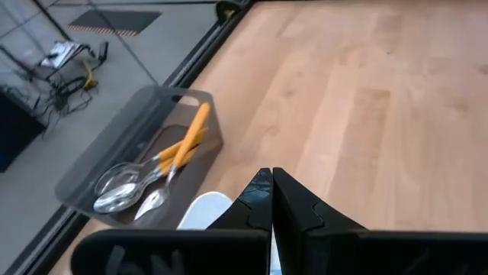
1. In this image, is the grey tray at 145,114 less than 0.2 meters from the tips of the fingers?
no
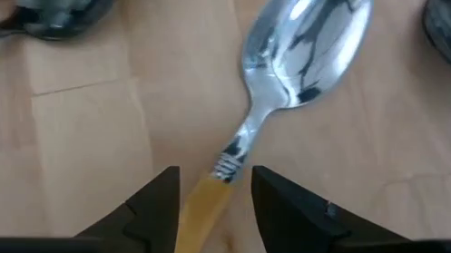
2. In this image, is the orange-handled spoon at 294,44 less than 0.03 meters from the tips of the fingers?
no
